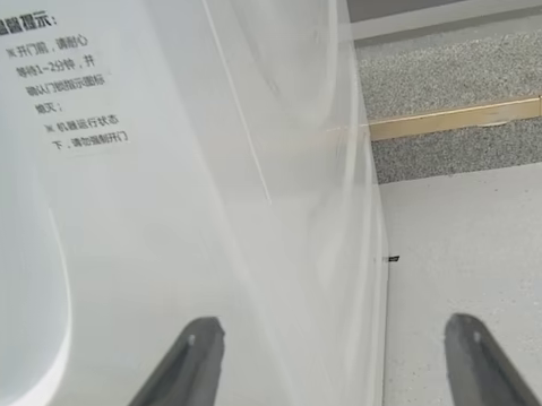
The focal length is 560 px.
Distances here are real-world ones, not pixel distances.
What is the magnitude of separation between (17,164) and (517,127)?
0.774 metres

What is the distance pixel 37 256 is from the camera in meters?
0.280

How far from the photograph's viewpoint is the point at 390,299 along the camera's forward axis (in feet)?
2.316

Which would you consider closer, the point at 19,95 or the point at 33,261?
the point at 19,95

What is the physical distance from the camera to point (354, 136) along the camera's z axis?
0.563 m

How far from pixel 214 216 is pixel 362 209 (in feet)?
1.146

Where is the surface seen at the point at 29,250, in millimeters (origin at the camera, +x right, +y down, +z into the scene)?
(-115, 23, 279)

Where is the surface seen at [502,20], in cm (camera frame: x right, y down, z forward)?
(43.5, -34.4, 103.4)

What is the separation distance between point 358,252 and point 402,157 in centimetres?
42.5

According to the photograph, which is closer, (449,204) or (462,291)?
(462,291)

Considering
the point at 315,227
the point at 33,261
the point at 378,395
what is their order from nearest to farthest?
the point at 33,261
the point at 315,227
the point at 378,395

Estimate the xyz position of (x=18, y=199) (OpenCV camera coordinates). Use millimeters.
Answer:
(-111, -1, 261)

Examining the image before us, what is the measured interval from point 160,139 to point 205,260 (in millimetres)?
57

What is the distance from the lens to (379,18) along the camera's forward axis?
3.638 ft

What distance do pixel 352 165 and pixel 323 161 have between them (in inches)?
5.33

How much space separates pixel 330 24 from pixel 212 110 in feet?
0.992

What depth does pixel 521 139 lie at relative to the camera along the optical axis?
851 mm

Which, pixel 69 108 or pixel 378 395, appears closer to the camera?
pixel 69 108

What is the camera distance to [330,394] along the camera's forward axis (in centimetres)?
34.8

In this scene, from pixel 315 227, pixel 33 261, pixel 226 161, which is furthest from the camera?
pixel 315 227

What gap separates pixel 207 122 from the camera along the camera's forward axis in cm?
22.0

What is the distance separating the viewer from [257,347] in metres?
0.267

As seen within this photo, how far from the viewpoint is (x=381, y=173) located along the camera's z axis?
90.7 centimetres
